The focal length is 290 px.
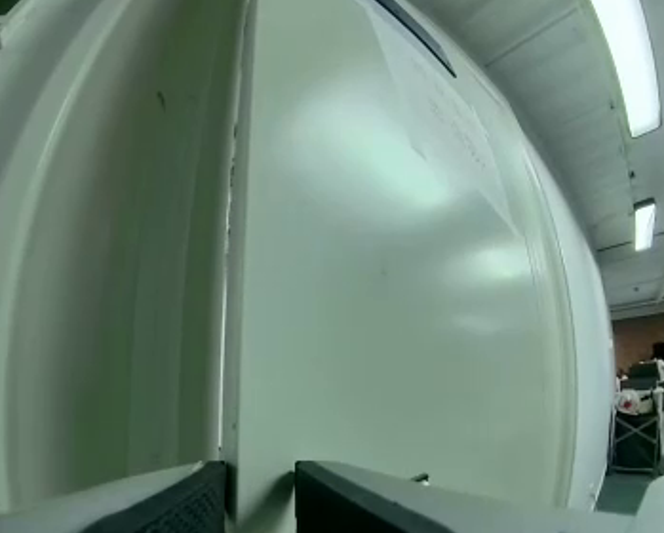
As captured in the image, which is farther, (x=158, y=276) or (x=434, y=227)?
(x=434, y=227)

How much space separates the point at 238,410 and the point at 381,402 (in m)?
0.084

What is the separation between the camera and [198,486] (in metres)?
0.066

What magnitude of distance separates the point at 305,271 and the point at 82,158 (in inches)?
5.38

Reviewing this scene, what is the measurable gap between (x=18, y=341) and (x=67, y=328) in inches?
0.97

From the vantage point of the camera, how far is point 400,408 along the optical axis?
149mm

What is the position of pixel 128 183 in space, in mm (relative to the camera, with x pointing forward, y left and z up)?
(133, 107, 51)

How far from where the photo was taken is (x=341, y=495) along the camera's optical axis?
0.071 m

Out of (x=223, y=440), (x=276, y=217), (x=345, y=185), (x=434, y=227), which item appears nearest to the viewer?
(x=223, y=440)

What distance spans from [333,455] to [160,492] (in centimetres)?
8.1

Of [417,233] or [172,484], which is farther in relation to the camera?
[417,233]

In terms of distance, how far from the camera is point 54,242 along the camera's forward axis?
0.324 feet

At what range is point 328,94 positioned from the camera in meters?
0.190

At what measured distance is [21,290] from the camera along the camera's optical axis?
83mm

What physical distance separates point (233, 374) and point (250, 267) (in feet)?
0.132

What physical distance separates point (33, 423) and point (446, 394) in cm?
23.4

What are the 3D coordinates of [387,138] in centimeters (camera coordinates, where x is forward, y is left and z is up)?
(22.0, -4.3, 9.6)

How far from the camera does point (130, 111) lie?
146mm

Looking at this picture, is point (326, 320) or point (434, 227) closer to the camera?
point (326, 320)

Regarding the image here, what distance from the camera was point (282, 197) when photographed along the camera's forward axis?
129 millimetres

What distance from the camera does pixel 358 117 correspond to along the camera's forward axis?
0.665 ft

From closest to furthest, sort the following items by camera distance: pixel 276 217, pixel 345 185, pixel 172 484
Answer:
1. pixel 172 484
2. pixel 276 217
3. pixel 345 185

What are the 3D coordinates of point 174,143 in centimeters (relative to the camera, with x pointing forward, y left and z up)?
(15.5, 9.0, 7.9)
